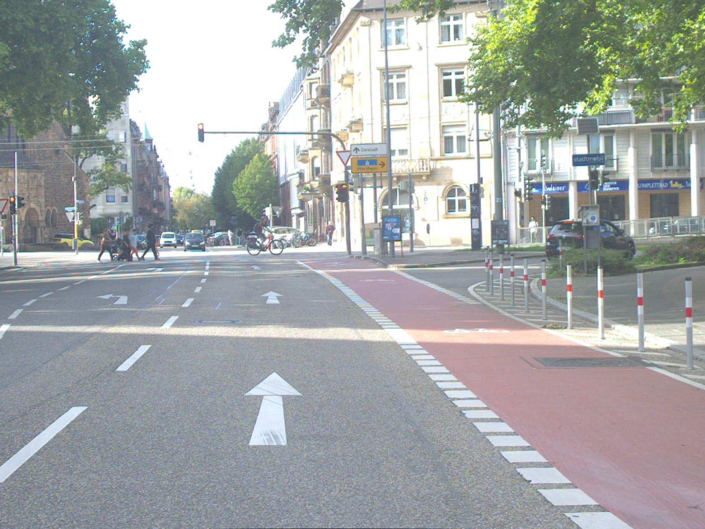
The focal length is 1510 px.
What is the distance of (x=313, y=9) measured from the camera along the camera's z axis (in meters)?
29.2

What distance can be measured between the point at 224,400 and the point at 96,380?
2032 mm

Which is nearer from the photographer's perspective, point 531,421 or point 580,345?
point 531,421

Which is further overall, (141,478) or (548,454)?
(548,454)

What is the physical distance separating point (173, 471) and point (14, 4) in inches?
1742

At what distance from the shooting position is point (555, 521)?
775 cm

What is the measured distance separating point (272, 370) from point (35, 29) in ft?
125

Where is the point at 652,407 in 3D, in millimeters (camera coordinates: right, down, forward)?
(2472, 1166, 12476)

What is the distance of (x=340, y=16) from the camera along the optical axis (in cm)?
2736

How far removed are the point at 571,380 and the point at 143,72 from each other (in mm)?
52226

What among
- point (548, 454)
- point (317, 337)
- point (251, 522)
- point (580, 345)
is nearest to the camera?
point (251, 522)

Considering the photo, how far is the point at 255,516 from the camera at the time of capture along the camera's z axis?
774 centimetres

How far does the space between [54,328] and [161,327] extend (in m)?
1.51

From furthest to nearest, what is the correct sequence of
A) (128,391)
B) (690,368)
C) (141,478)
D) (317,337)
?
(317,337)
(690,368)
(128,391)
(141,478)

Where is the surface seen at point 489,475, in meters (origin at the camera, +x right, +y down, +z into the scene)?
(0.83, 1.27, 9.15)

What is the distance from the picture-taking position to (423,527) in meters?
7.59

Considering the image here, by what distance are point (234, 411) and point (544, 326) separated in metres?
10.6

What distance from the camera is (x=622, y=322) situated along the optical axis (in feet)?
72.5

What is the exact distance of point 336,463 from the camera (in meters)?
9.54

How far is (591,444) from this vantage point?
1032cm

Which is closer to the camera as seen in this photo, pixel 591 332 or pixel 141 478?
pixel 141 478

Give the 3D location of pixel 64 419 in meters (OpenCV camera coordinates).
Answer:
(-2.20, 1.18, 11.51)

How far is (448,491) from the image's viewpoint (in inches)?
338
